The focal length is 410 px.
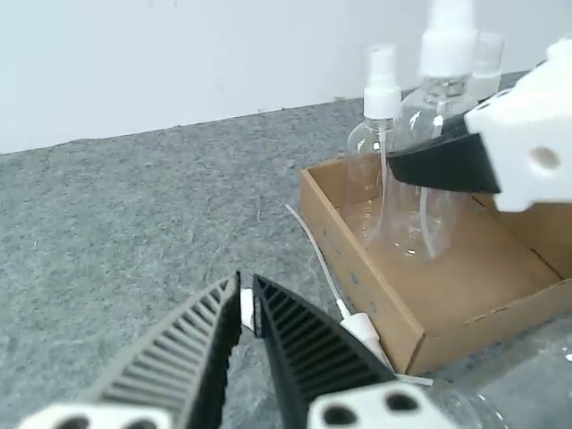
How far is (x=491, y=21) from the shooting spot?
44.1 cm

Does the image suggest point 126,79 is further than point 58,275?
Yes

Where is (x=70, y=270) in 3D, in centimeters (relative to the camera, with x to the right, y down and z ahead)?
(-12.9, 3.7, 25.4)

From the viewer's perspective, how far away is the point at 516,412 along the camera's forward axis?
8.18 inches

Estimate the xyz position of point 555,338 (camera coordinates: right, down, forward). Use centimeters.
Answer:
(15.9, 7.3, 23.2)

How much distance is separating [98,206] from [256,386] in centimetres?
17.9

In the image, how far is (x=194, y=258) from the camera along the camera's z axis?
0.263 meters

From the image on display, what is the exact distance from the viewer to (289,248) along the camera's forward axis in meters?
0.276

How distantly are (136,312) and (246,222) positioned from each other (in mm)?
96

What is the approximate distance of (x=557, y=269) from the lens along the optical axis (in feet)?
0.885

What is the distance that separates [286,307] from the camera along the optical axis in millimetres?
108

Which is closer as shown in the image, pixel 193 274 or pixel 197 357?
pixel 197 357

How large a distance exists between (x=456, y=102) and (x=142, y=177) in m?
0.233

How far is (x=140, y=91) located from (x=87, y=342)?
265mm

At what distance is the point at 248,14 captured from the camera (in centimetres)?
39.0

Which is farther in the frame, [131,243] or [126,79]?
[126,79]

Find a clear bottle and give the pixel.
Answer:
[528,385]

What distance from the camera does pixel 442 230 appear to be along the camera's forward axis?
266 millimetres
